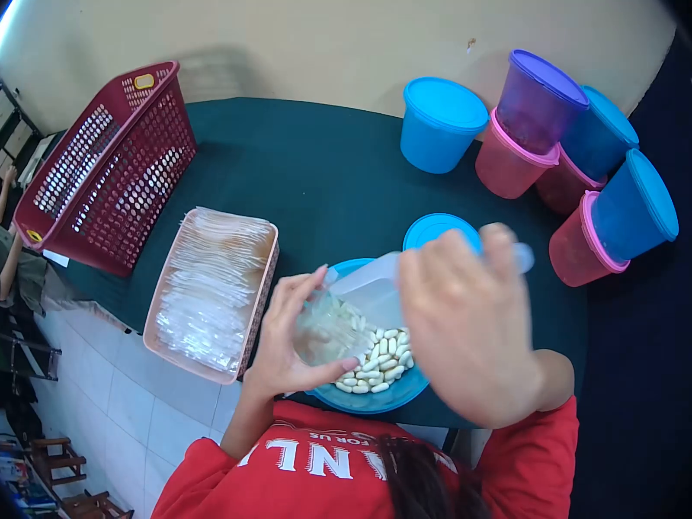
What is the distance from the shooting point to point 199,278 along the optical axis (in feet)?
1.46

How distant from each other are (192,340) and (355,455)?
0.38 metres

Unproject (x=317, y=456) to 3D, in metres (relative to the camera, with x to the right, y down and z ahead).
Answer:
(-0.024, 0.184, 0.197)

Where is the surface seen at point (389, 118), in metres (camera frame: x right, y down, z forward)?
(0.138, -0.436, 0.737)

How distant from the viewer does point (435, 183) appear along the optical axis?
0.77m

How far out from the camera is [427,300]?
0.409 feet

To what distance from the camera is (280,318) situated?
0.22m

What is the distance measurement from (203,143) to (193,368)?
2.007 feet

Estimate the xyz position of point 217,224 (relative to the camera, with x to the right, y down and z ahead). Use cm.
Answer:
(-25.0, -6.6, 47.1)

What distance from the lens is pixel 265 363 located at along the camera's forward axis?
222 mm

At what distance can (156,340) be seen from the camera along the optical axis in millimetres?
428

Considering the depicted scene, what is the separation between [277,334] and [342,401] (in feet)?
0.79

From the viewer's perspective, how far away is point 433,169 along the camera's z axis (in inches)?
25.39

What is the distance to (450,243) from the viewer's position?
0.14m

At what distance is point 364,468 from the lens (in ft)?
0.63
